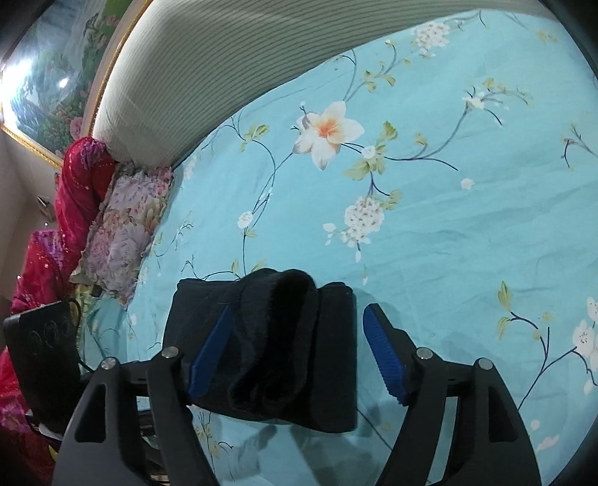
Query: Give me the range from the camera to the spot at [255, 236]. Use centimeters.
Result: The distance between the camera and the spot at [255, 236] comes out to 30.5 cm.
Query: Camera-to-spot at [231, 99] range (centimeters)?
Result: The camera is separated from the spot at [231, 99] by 39.1 cm.
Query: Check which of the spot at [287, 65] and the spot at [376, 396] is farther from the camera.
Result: Seen from the camera, of the spot at [287, 65] and the spot at [376, 396] the further one is the spot at [287, 65].
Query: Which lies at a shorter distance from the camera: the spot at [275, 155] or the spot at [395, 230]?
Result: Of the spot at [275, 155] and the spot at [395, 230], the lower depth value goes to the spot at [395, 230].
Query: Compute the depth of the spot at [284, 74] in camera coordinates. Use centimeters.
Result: The photo places the spot at [284, 74] at a depth of 33.2 cm.
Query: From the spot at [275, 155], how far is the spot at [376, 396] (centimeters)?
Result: Taking depth into account, the spot at [275, 155] and the spot at [376, 396] are 33.0 cm apart.
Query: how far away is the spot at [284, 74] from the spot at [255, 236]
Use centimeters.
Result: Straight-line distance, the spot at [255, 236] to the spot at [284, 74]: 30.0 cm.
